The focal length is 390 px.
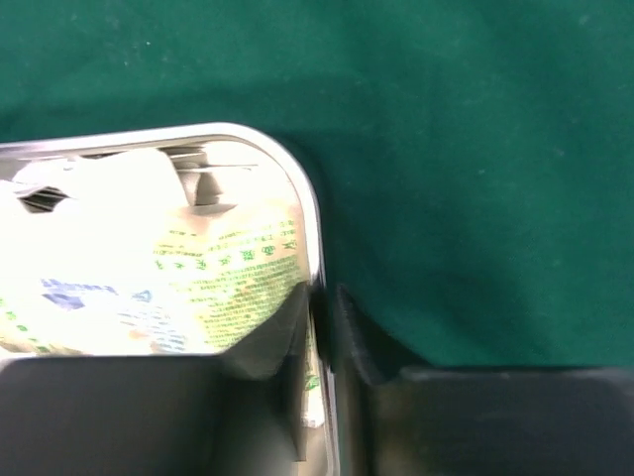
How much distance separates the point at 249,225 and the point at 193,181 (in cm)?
2.6

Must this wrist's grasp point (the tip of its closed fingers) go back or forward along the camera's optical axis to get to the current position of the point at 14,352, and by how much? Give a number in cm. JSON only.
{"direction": "forward", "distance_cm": 3.3}

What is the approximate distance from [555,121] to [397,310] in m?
0.09

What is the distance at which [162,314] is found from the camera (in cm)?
14.8

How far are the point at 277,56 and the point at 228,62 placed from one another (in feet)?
0.07

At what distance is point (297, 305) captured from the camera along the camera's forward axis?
0.12 metres

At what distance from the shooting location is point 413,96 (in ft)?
0.45

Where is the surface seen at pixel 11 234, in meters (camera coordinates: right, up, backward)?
(-0.123, 0.004, -0.151)

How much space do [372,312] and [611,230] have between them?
0.10m

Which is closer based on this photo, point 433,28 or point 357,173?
point 433,28

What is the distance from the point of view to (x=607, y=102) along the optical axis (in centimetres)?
12.4

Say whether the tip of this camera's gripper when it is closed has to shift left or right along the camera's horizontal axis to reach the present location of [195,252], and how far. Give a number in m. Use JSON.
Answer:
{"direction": "left", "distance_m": 0.044}

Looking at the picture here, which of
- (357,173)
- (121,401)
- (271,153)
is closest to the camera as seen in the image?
(121,401)

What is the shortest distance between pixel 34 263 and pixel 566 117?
204mm

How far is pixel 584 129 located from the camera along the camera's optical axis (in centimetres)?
12.8

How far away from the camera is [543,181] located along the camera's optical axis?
13.7 centimetres

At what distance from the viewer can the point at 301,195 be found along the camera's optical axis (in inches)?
5.08

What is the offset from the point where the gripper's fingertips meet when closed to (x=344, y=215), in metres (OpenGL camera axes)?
(0.009, 0.029, -0.009)

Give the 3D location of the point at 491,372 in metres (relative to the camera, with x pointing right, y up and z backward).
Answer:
(0.014, -0.011, -0.033)

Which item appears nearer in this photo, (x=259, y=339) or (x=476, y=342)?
(x=259, y=339)

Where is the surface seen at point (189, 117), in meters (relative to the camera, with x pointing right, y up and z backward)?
(-0.056, 0.052, -0.160)

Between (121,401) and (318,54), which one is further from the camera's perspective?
(318,54)

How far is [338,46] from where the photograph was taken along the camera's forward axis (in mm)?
138

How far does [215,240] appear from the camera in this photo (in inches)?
5.34

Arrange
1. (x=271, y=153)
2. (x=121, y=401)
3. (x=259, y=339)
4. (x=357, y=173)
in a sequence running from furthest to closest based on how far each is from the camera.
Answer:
(x=357, y=173) → (x=271, y=153) → (x=259, y=339) → (x=121, y=401)

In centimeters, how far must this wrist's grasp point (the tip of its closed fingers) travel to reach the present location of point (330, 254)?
2.1

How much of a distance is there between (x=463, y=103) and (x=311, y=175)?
0.200 ft
